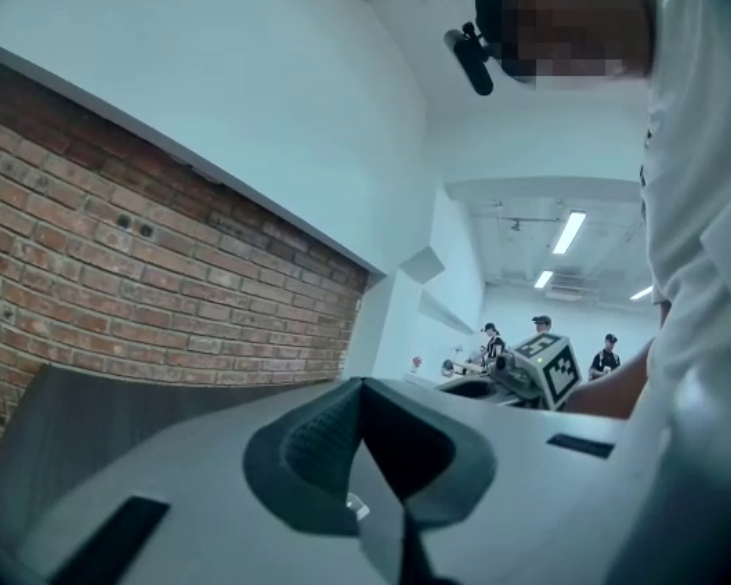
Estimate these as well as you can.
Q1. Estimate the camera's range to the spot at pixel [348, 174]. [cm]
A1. About 83.1 centimetres.

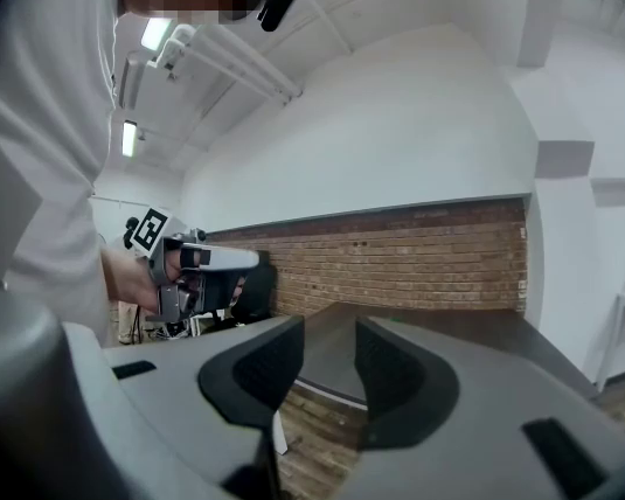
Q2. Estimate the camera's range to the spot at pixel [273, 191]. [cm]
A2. About 165.2 centimetres.

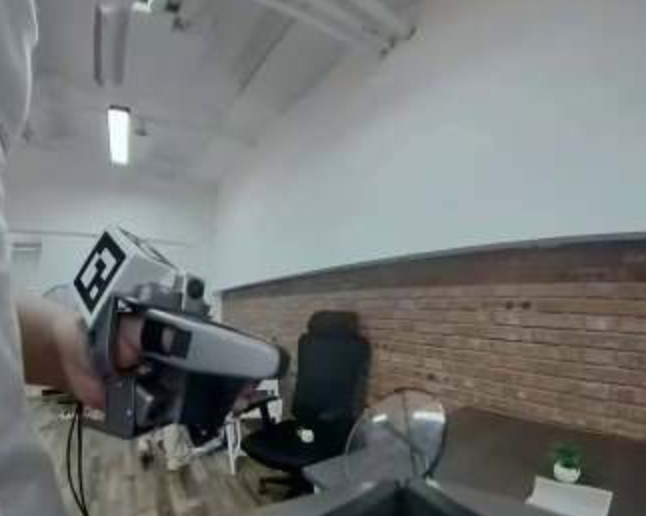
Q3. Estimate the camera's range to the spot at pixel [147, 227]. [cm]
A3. About 478.3 centimetres.

